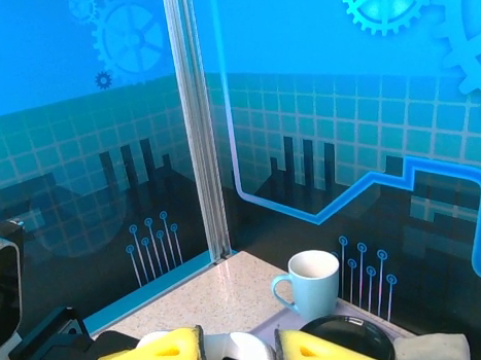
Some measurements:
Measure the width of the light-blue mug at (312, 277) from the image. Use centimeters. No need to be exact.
10
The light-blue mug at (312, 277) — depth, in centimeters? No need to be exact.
69
